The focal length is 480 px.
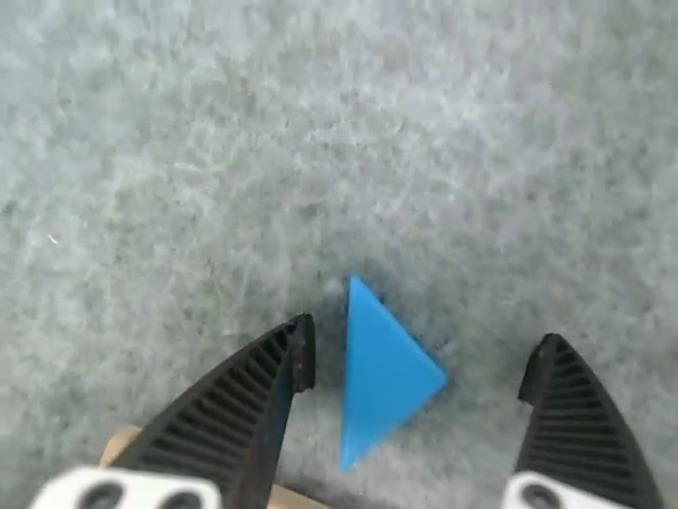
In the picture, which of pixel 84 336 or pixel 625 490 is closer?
pixel 625 490

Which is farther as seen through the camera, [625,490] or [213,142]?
[213,142]

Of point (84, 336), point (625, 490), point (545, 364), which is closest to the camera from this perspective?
point (625, 490)

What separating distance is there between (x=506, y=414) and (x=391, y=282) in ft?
0.147

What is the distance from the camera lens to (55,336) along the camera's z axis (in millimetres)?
125

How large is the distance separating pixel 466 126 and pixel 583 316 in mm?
56

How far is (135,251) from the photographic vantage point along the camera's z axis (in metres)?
0.124

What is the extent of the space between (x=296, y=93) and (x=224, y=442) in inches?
3.26

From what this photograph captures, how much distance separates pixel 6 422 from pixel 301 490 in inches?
3.17

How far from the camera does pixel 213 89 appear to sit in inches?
4.78

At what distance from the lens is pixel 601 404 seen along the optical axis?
0.092 m

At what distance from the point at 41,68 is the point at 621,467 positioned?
0.155 metres

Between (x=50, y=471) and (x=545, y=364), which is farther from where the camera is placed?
(x=50, y=471)

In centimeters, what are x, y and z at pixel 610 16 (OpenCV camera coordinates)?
(6.5, -5.9, 11.8)

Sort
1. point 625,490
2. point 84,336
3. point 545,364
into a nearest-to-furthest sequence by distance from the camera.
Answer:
point 625,490 < point 545,364 < point 84,336

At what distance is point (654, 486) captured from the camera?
0.249 feet

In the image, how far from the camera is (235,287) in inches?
4.87

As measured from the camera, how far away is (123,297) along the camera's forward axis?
0.125 metres

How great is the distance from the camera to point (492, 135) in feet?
0.394

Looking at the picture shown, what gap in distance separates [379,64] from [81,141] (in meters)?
0.079

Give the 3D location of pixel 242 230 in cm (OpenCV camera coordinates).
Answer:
(-2.7, -0.6, 12.3)

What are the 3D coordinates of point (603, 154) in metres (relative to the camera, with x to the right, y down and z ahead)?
(0.063, -0.025, 0.120)

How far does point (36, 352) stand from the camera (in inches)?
4.95
